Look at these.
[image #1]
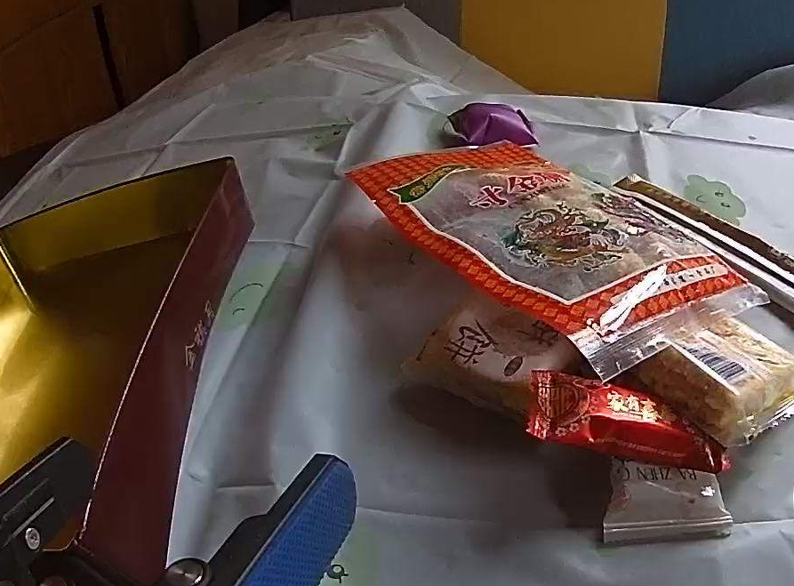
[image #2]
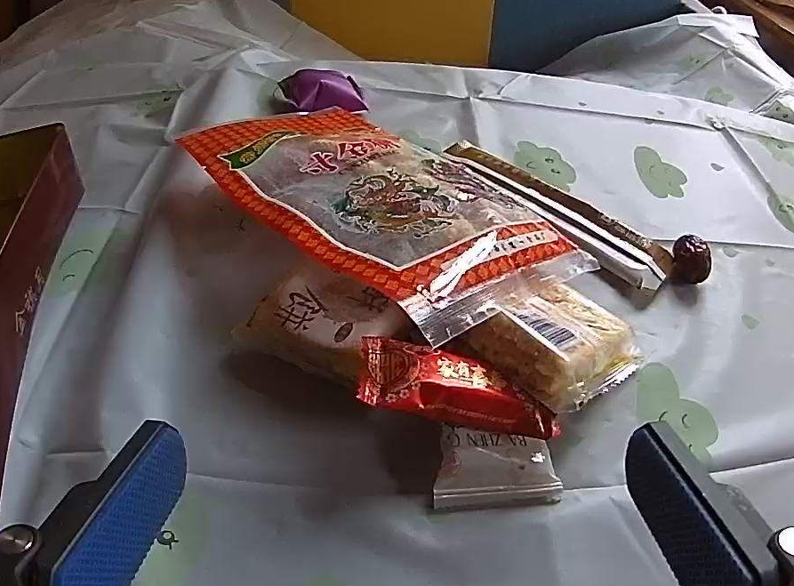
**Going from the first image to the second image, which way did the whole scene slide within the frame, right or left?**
left

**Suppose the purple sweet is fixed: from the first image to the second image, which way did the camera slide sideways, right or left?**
right

